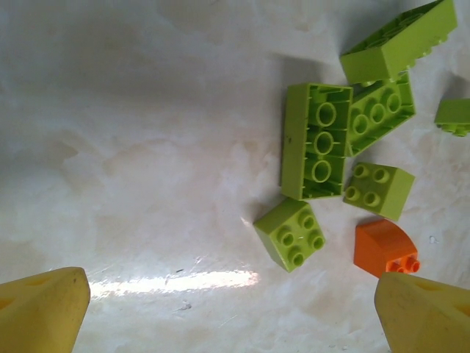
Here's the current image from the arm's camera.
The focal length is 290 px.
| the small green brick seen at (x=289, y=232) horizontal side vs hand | Right |
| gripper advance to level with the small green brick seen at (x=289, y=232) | 0.064m |
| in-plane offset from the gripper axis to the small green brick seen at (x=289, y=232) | 0.032m to the right / 0.026m down |
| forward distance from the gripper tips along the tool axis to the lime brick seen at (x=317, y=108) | 0.089m |
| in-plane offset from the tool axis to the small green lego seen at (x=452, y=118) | 0.169m to the right / 0.018m up |
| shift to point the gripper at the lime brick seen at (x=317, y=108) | 0.046m to the right / 0.037m up |
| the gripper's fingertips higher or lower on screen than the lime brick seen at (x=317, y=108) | Lower |
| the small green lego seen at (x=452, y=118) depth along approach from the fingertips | 0.150m |
